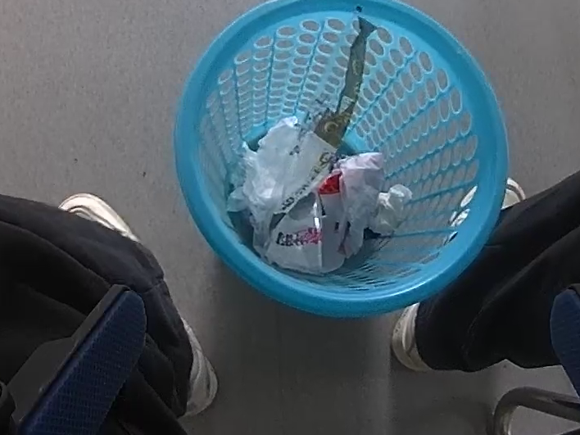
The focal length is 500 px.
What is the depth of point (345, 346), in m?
0.56
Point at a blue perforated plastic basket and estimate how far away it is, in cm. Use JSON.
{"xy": [428, 109], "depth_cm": 45.4}
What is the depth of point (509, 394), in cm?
57.0
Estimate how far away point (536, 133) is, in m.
0.70
